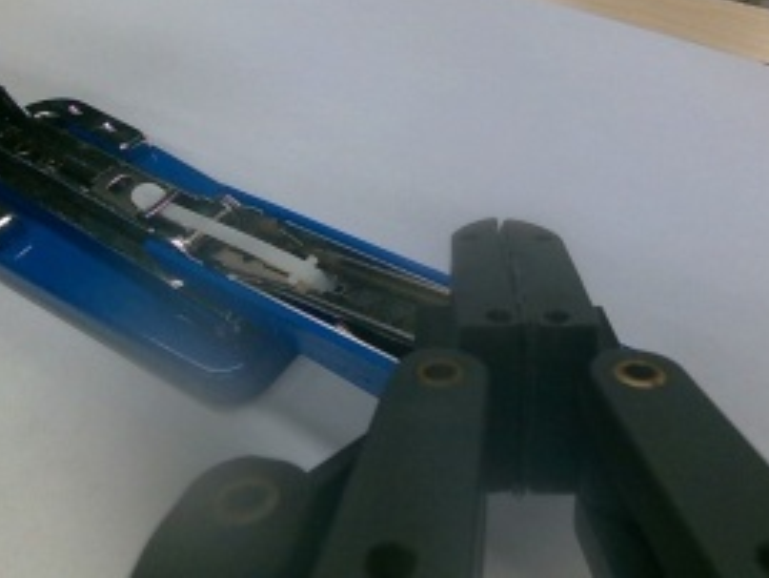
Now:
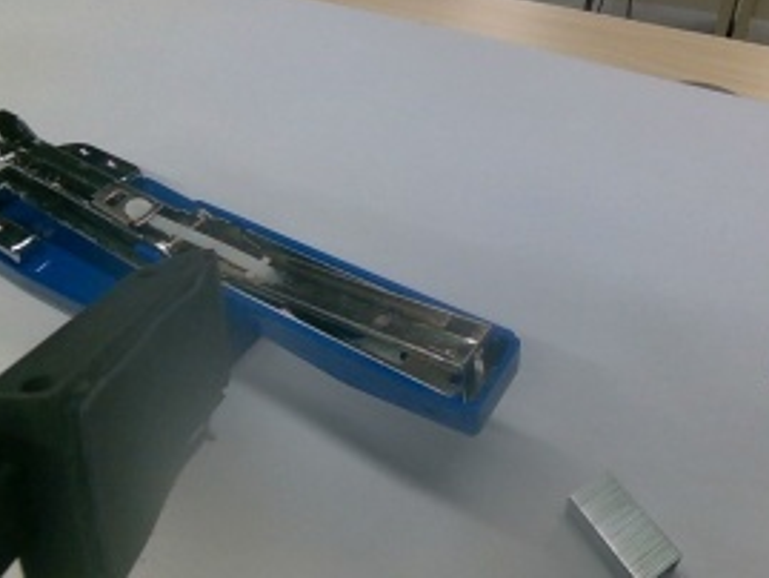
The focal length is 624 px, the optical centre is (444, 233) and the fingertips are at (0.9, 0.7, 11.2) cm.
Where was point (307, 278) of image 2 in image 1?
[367, 284]
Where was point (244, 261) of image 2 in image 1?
[284, 262]
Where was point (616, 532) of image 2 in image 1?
out of view
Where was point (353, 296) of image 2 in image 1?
[426, 306]
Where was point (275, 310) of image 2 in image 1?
[328, 326]
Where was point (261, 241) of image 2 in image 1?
[303, 235]
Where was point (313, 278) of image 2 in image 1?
[374, 284]
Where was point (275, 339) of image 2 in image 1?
[321, 359]
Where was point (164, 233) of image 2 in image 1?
[180, 226]
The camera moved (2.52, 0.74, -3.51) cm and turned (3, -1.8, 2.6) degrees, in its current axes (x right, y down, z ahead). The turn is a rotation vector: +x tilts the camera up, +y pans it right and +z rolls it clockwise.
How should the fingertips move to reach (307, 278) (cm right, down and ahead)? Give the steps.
Same point in image 1: (367, 284)
Lens distortion: small
With the camera's turn undone = (367, 284) rotated by (-3, 1.8, -2.6) degrees = (390, 320)
Shift in x = 390 - 307 = 83 px
Pixels from centre = 390 - 444 = -54 px
Depth = (focal length × move right - pixels from centre × move ahead) / shift = (624 × 2.52 - (-54) × (-3.51)) / 83 = (1572.48 - 189.54) / 83 = 1382.94 / 83 = 16.7 cm
Right of the camera = (x - centre x) × depth / focal length = (307 - 444) × 16.7 / 624 = -3.7 cm
Down from the camera = (y - centre y) × depth / focal length = (278 - 233) × 16.7 / 624 = 1.2 cm
From the fingertips = (right, down, depth) - fingertips = (-3.7, 1.2, 16.7) - (0.9, 0.7, 11.2) = (-4.6, 0.5, 5.5) cm
Is that point where the fingertips would close? no
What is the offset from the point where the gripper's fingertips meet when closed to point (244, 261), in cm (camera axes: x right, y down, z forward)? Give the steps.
Same point in image 1: (284, 262)
Lens distortion: small
With the camera's turn undone = (284, 262) rotated by (-3, 1.8, -2.6) degrees = (306, 301)
Shift in x = 306 - 244 = 62 px
Pixels from centre = 306 - 444 = -138 px
Depth = (focal length × move right - pixels from centre × move ahead) / shift = (624 × 2.52 - (-138) × (-3.51)) / 62 = (1572.48 - 484.38) / 62 = 1088.1 / 62 = 17.5 cm
Right of the camera = (x - centre x) × depth / focal length = (244 - 444) × 17.5 / 624 = -5.6 cm
Down from the camera = (y - centre y) × depth / focal length = (261 - 233) × 17.5 / 624 = 0.8 cm
From the fingertips = (right, down, depth) - fingertips = (-5.6, 0.8, 17.5) - (0.9, 0.7, 11.2) = (-6.5, 0.1, 6.3) cm
Is that point where the fingertips would close? no
